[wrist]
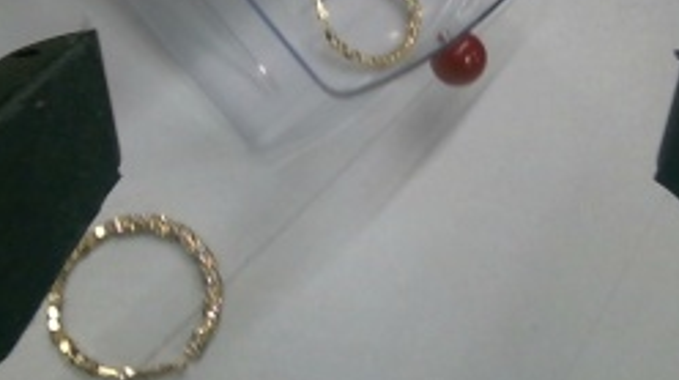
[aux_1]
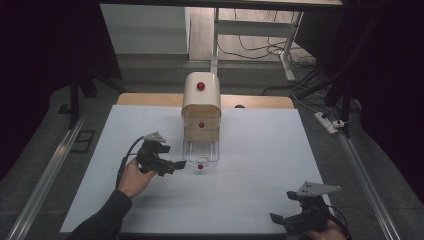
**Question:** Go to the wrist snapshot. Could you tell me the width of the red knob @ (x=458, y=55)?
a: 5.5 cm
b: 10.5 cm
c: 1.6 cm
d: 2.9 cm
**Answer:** c

